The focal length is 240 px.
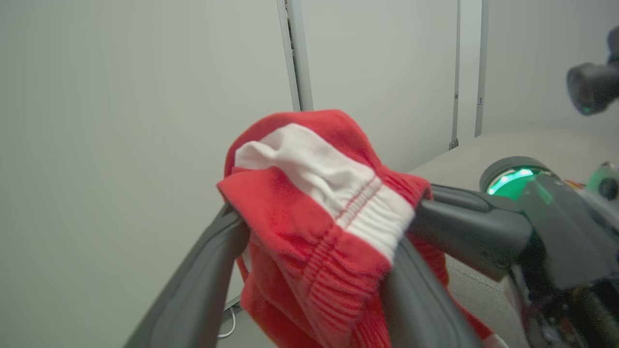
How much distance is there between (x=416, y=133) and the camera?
1177mm

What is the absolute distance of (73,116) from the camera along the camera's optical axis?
429 mm

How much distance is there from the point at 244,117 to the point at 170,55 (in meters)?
0.215

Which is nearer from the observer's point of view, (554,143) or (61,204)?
(61,204)

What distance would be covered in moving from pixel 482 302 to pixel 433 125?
42.69 inches

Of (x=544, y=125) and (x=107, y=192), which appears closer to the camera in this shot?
(x=107, y=192)

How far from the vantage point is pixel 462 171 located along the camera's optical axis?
25.38 inches

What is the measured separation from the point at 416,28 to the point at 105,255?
1.299 meters

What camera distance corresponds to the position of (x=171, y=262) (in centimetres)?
58.9

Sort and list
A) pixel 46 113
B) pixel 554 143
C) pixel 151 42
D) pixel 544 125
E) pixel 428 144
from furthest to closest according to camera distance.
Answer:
1. pixel 428 144
2. pixel 544 125
3. pixel 554 143
4. pixel 151 42
5. pixel 46 113

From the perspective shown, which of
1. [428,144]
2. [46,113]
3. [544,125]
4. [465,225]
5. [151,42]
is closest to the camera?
[465,225]

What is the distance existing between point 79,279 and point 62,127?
1.047 feet

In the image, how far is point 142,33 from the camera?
1.543ft

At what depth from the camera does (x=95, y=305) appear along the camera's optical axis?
50.2 cm

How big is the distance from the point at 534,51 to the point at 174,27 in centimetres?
126.5

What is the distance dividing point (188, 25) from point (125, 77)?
0.584 ft

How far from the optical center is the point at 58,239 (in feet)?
1.458

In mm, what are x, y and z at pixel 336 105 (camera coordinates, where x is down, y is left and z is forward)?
(-214, -94, 818)

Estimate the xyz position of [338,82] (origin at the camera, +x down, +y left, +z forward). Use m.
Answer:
(-0.289, -0.099, 0.807)

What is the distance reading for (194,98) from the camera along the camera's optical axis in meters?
0.554

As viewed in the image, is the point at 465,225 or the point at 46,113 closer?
the point at 465,225

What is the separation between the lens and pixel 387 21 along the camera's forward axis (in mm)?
885

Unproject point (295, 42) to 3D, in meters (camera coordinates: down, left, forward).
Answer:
(-0.367, 0.041, 0.691)
